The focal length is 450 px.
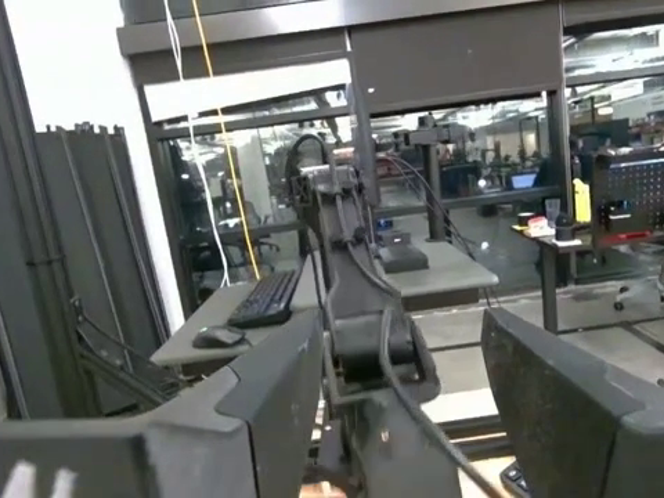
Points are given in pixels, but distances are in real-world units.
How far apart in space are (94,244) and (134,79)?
1.336 m

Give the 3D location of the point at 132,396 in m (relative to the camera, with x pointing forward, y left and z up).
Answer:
(0.608, 0.261, -0.194)

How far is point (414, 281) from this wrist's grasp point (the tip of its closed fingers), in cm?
93.7

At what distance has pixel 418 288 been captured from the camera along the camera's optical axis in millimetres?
971

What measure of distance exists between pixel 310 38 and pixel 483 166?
1.625 metres

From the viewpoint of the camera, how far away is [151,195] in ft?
11.237

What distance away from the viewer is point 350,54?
128.05 inches

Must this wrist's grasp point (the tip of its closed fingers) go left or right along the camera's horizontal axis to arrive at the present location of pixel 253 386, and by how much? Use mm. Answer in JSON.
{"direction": "left", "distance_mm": 30}

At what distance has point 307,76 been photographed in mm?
3320

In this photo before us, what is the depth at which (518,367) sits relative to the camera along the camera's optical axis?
84 mm

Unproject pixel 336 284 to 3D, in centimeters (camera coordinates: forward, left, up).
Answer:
(39.4, -0.5, -3.1)

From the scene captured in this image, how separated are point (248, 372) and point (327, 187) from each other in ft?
1.321

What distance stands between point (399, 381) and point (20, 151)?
52.6 cm

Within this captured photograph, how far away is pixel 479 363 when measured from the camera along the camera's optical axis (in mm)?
2587

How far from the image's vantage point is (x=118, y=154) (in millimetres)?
3187

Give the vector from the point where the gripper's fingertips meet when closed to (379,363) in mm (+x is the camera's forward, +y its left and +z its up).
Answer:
(226, -17, -67)

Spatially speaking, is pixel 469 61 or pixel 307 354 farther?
pixel 469 61

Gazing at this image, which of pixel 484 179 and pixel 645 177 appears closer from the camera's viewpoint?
pixel 645 177

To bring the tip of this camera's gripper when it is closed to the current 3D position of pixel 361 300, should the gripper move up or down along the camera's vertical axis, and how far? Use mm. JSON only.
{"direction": "down", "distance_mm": 25}

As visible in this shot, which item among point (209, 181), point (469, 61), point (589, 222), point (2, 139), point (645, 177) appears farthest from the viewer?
point (209, 181)

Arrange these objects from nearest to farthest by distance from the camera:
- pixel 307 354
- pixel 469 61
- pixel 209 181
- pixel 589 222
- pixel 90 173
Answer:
1. pixel 307 354
2. pixel 589 222
3. pixel 90 173
4. pixel 469 61
5. pixel 209 181

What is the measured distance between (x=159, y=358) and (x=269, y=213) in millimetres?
2655

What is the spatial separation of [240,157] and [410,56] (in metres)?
1.492

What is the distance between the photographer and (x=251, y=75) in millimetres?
3347

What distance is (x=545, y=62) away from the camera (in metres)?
3.250

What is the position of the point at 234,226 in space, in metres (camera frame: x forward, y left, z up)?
(3.616, 0.762, 0.181)

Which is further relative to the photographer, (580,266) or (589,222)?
(580,266)
